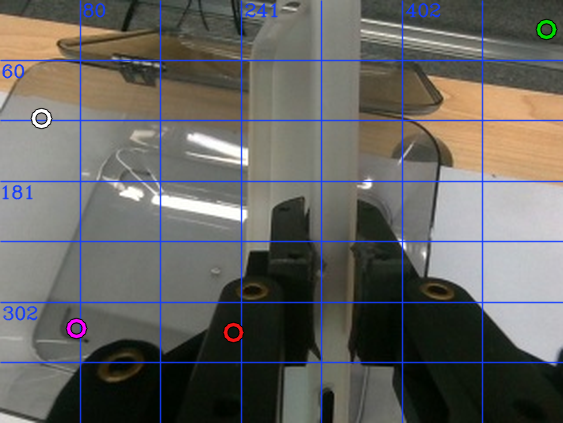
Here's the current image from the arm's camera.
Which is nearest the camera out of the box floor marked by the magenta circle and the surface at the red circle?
the surface at the red circle

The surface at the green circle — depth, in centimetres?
108.5 centimetres

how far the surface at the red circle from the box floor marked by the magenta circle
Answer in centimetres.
24.6 centimetres

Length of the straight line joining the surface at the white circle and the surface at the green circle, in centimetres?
133.2 centimetres

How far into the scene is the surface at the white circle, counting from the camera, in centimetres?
23.0 centimetres

